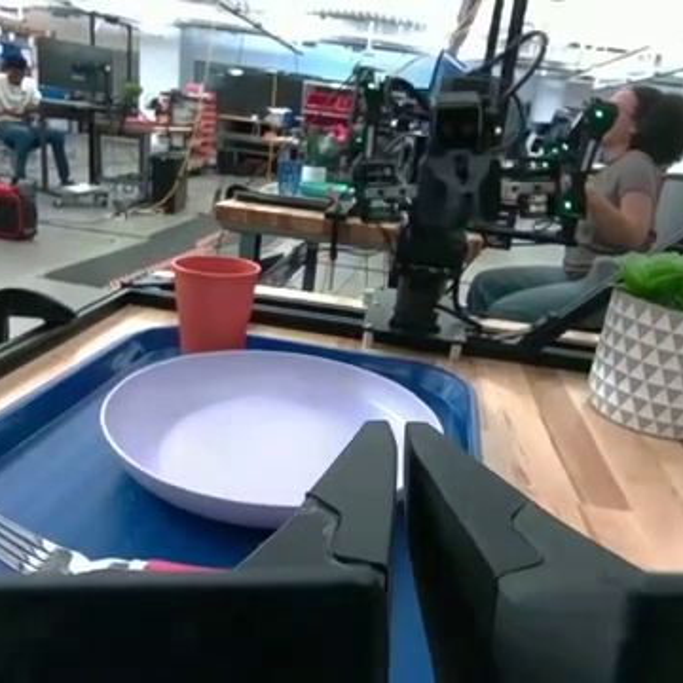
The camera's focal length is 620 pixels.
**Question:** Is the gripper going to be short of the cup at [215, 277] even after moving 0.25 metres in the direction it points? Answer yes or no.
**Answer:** yes

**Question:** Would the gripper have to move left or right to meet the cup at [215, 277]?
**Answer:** left

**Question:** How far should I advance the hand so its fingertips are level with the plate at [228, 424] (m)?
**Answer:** roughly 0.338 metres

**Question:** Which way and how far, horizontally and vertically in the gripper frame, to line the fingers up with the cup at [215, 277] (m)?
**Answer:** left: 0.133 metres / down: 0.069 metres

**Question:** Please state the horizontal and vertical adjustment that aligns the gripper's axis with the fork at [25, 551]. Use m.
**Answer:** left: 0.196 metres / down: 0.168 metres

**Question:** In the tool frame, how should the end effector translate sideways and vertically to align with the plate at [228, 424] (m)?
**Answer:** left: 0.112 metres / down: 0.167 metres

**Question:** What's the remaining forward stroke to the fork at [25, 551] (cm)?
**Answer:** roughly 18.4 centimetres

